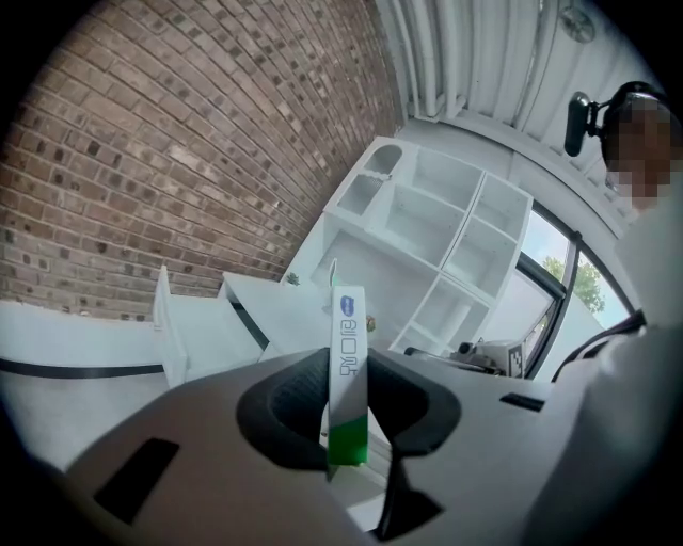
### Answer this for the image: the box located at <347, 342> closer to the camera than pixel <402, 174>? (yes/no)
Yes

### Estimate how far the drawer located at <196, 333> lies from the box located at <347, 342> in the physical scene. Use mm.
611 millimetres

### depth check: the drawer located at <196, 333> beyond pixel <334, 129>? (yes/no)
No

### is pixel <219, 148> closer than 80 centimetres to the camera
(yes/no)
Yes

